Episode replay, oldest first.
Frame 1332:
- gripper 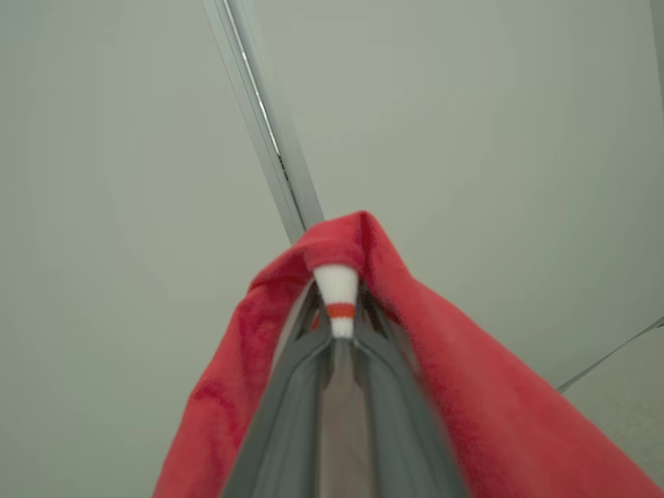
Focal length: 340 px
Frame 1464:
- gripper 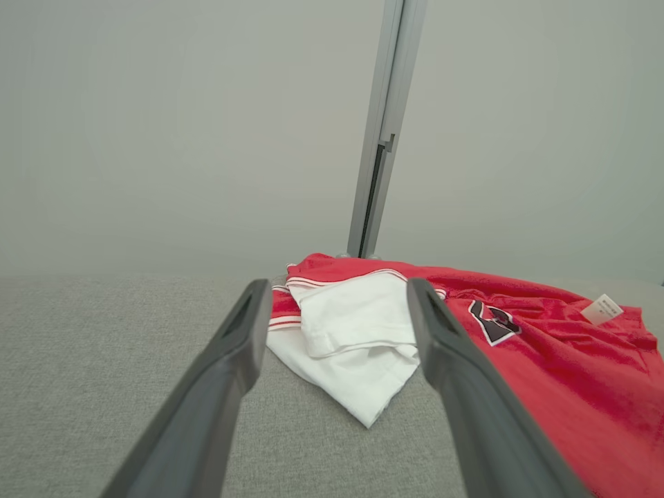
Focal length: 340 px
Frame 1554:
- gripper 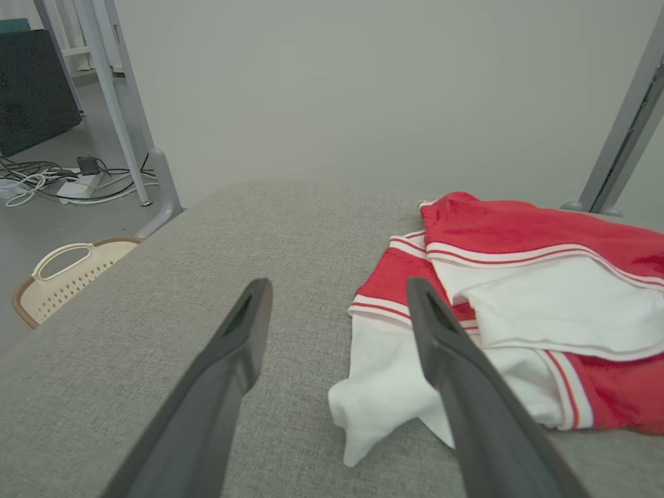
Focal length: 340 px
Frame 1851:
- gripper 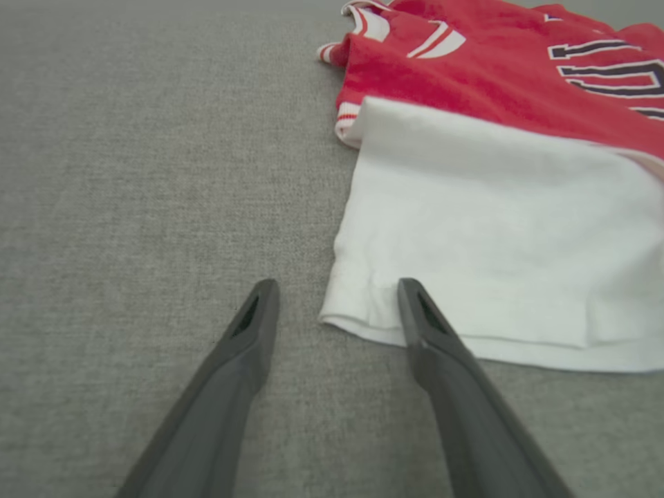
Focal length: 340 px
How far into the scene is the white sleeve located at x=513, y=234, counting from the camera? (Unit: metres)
Close to 0.118 meters.
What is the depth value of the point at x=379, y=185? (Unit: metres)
The camera is 0.126 meters from the point at x=379, y=185.
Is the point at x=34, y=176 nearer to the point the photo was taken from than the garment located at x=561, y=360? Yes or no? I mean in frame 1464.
No
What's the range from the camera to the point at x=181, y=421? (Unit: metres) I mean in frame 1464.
About 0.060 meters from the camera.
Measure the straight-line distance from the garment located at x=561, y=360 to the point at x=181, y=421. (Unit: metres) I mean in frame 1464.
Approximately 0.298 meters.
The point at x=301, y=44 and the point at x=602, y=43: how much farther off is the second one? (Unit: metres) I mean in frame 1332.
The point at x=602, y=43 sits 0.165 meters further back.
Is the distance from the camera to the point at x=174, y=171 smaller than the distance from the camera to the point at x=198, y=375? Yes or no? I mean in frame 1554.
No
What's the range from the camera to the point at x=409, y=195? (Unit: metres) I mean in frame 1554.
0.382 meters, roughly.
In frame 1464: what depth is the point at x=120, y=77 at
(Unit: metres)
Maybe 0.544 meters.
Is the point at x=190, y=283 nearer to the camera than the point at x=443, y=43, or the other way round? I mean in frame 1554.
Looks like the point at x=190, y=283.
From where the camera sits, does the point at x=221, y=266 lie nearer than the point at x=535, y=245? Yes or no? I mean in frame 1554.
No
